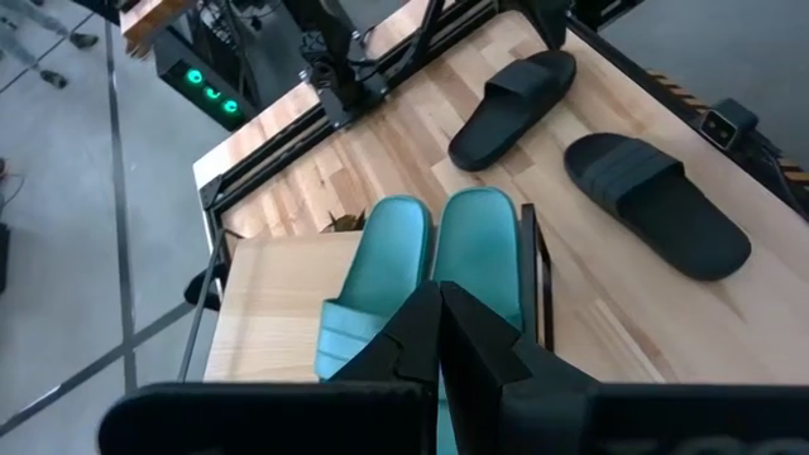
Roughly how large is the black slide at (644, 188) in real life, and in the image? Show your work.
True span ≈ 23.5 cm
Endpoints: (583, 137), (739, 266)
Span in the image = √((739 − 583)² + (266 − 137)²) = 202 px
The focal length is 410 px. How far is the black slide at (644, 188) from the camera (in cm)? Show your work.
Distance from the camera = focal length × true span ÷ span in the image = 410 × 23.5 ÷ 202 = 47.7 cm
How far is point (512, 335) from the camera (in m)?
0.07
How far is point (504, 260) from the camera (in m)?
0.38
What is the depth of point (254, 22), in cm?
243.7
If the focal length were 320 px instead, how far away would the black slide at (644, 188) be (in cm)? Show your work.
Distance from the camera = focal length × true span ÷ span in the image = 320 × 23.5 ÷ 202 = 37.2 cm
